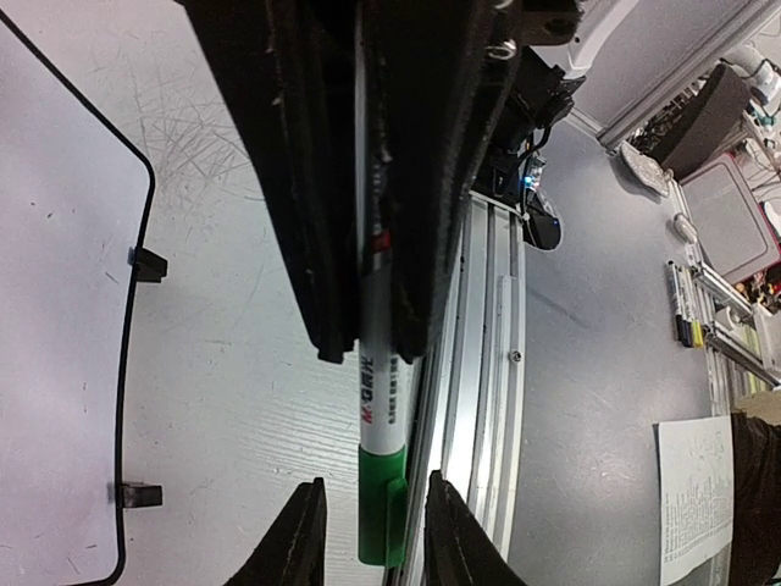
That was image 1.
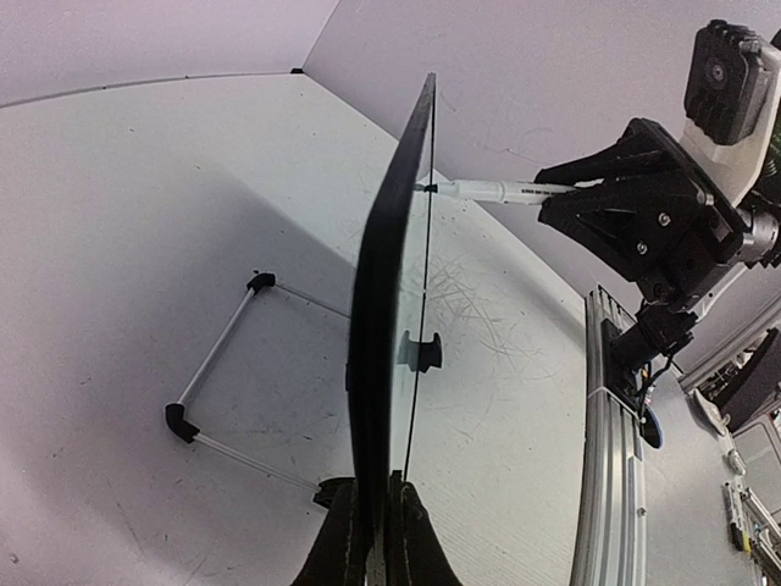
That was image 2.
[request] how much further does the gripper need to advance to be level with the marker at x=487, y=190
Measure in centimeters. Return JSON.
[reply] {"estimate_cm": 10.9}
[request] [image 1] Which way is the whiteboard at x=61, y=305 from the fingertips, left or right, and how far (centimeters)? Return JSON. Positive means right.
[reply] {"right_cm": -18.0}
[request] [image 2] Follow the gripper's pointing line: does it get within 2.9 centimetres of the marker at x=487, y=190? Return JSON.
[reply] {"estimate": false}
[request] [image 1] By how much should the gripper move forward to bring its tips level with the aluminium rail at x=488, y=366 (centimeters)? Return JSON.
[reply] {"estimate_cm": 22.8}
